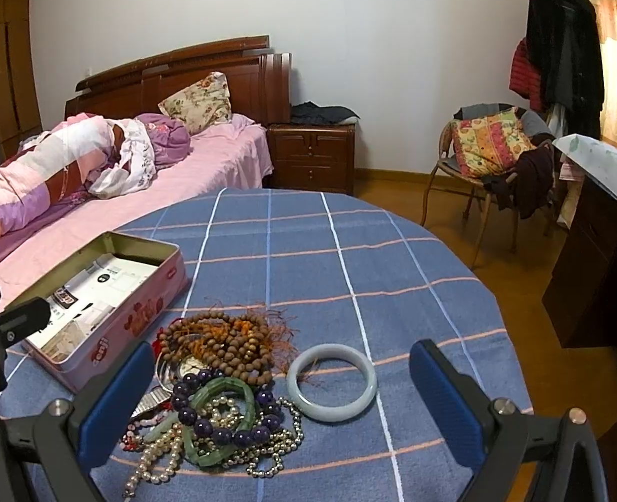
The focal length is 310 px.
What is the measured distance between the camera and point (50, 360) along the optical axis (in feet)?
0.577

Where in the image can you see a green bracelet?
[214,393]

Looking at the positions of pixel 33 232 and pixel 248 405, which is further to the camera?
pixel 33 232

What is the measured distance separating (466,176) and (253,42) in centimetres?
154.2

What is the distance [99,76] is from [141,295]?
103.56 inches

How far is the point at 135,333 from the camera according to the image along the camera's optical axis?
26.3 centimetres

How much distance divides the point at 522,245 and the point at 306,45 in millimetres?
1869

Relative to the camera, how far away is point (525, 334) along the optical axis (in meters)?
0.979

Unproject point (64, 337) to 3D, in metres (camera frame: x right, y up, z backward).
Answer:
(-0.266, -0.096, -0.248)

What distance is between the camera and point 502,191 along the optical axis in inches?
43.06

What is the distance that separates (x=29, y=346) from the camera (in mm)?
199

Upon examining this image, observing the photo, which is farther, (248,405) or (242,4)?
(242,4)

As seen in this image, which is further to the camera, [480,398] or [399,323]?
[399,323]

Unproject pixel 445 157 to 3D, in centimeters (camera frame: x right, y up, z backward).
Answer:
(71.3, 47.4, -141.3)

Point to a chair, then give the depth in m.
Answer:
[445, 139], 1.409 m

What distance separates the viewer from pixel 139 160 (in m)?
1.041

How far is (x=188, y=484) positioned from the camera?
15.6 centimetres

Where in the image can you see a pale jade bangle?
(332, 383)

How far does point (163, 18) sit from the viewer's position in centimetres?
163.9

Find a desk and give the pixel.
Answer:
[613,263]

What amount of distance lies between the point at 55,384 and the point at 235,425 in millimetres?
189
